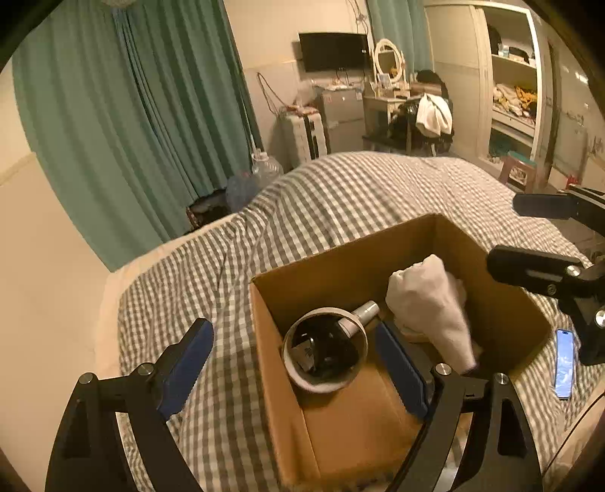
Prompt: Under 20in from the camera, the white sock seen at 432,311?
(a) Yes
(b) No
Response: (a)

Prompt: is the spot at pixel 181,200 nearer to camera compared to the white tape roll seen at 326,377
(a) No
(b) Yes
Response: (a)

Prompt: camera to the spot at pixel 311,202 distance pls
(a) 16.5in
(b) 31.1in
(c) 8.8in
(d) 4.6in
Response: (a)

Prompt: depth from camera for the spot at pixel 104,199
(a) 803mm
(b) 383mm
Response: (a)

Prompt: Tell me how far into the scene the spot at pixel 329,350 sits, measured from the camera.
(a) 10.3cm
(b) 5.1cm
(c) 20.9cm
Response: (c)

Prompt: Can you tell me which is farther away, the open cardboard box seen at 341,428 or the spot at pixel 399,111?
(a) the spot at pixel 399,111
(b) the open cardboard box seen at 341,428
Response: (a)

